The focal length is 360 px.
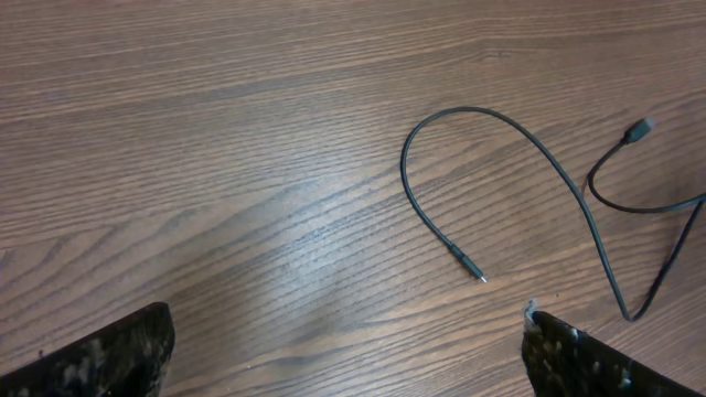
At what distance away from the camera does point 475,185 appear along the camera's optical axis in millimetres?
329

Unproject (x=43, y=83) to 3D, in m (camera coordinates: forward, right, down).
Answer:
(0.264, -0.232, -0.087)

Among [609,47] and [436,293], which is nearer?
[436,293]

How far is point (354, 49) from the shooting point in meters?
0.326

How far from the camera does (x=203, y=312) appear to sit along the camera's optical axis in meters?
0.261

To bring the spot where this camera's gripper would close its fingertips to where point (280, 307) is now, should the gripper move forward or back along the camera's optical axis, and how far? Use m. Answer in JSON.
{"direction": "forward", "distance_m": 0.178}

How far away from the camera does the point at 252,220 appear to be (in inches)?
11.02

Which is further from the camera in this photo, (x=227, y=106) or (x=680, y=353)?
(x=680, y=353)

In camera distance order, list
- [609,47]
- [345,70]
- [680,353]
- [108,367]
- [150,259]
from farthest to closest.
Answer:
[609,47], [680,353], [345,70], [150,259], [108,367]

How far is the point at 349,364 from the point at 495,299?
139 mm

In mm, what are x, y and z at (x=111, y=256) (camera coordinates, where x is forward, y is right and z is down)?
(254, -173, 41)

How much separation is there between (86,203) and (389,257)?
0.759 ft

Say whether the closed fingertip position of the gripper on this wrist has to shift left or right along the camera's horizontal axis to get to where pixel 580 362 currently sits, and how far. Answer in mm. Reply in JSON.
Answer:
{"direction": "right", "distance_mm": 48}

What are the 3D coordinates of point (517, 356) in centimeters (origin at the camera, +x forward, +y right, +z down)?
(30.8, 14.2, 13.6)

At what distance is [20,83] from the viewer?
0.261 metres

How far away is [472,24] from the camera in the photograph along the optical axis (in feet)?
1.184

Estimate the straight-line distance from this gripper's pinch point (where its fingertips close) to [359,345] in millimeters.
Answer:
203

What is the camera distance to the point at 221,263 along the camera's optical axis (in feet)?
0.883

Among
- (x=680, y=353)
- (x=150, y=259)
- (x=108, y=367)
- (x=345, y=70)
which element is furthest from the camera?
(x=680, y=353)

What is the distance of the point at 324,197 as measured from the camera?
0.970ft

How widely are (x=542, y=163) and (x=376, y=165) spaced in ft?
0.554

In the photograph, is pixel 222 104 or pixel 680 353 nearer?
pixel 222 104

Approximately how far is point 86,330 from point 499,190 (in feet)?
1.131

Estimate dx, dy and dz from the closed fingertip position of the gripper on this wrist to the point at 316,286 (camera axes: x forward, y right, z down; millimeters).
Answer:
(186, -29, 34)

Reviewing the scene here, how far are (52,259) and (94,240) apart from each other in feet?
0.091

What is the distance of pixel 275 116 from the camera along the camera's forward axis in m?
0.299

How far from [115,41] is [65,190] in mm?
123
